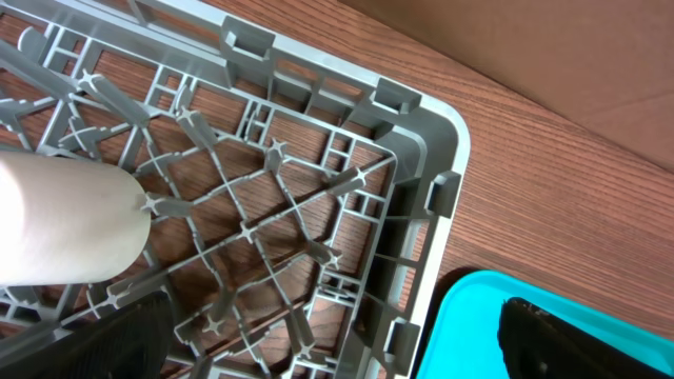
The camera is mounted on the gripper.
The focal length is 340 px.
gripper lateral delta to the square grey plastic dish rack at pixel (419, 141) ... 6.1 cm right
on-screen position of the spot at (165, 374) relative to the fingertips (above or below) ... below
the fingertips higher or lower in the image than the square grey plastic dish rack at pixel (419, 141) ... lower
